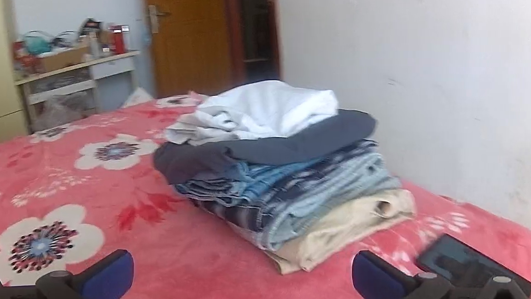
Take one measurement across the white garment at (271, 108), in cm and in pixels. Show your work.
True span: about 23.4 cm
Edges: (179, 117), (337, 103)
Apparent span = sqrt((337 - 179)^2 + (117 - 103)^2) = 159 px
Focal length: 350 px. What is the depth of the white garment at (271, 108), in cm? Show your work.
Depth = focal length * true span / apparent span = 350 * 23.4 / 159 = 51.5 cm
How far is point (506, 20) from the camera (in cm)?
77.6
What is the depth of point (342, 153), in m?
0.459
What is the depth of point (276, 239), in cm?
40.6
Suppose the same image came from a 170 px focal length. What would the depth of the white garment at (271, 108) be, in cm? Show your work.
Depth = focal length * true span / apparent span = 170 * 23.4 / 159 = 25.0 cm
